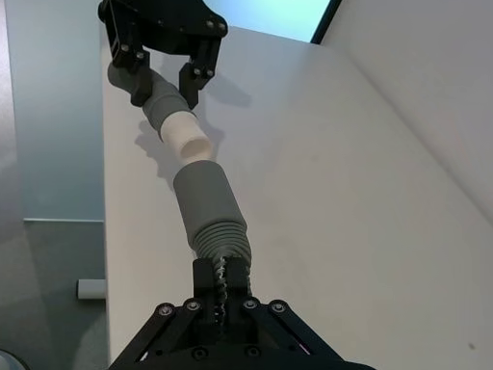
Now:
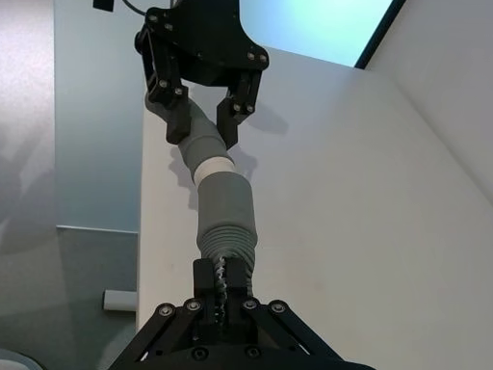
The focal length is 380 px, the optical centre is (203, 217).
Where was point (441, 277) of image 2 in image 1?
[395, 231]
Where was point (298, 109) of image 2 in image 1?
[257, 83]
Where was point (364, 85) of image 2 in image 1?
[320, 60]
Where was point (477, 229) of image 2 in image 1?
[426, 188]
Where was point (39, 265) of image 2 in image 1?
[9, 260]
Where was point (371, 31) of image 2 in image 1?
[324, 8]
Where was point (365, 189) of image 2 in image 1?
[323, 155]
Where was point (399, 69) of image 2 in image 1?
[352, 44]
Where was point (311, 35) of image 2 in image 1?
[267, 13]
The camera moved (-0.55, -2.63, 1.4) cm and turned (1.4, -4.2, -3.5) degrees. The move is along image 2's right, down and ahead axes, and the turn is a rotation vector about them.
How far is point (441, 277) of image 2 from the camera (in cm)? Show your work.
Match in image 1: (395, 231)
Lens distortion: small
Corrected for the turn = (395, 231) rotated by (-1.4, 4.2, 3.5) degrees = (430, 254)
Shift in y = 254 - 277 = -23 px
Pixels from centre = 254 - 217 = 37 px
Depth = (focal length · move down - pixels from centre · move ahead) / shift = (380 · (-2.63) - 37 · 1.4) / (-23) = (-999.4 - 51.8) / (-23) = -1051.2 / (-23) = 45.7 cm
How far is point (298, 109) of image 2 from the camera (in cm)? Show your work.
Match in image 1: (257, 83)
Lens distortion: small
Corrected for the turn = (257, 83) rotated by (-1.4, 4.2, 3.5) degrees = (293, 96)
Shift in y = 96 - 109 = -13 px
Pixels from centre = 96 - 217 = -121 px
Depth = (focal length · move down - pixels from centre · move ahead) / shift = (380 · (-2.63) - (-121) · 1.4) / (-13) = (-999.4 - (-169.4)) / (-13) = -830 / (-13) = 63.8 cm
